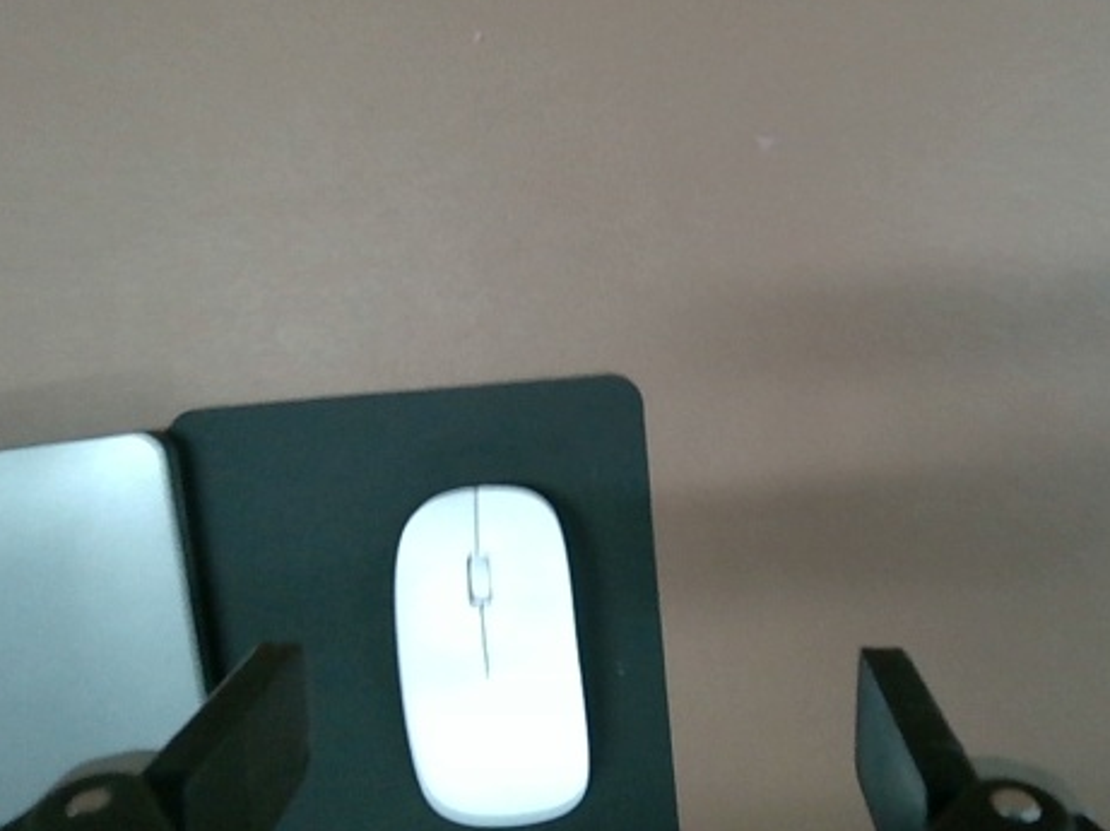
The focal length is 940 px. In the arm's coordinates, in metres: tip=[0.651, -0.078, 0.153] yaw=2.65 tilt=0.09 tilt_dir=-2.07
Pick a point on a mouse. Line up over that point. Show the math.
Mouse: at (492, 685)
Spot straight below the gripper: (612, 528)
Error right in the image ≈ -0.040 m
Error up in the image ≈ -0.049 m
Image right, in the arm's axes = (cos(yaw), sin(yaw)) = (cos(2.65), sin(2.65)) = (-0.882, 0.472)
Image up, in the arm's axes = (-sin(yaw), cos(yaw)) = (-0.472, -0.882)
Move = error right × image right + error up × image up = -0.040 × (-0.882, 0.472) + (-0.049) × (-0.472, -0.882) = (0.058, 0.024) m
New position = tip + move = (0.651, -0.078) + (0.058, 0.024) = (0.709, -0.054) m
Distance to move = √(0.058² + 0.024²) = 0.063 m
Lined up to begin with (within 0.02 m)? 0.063 ≥ 0.02, so no
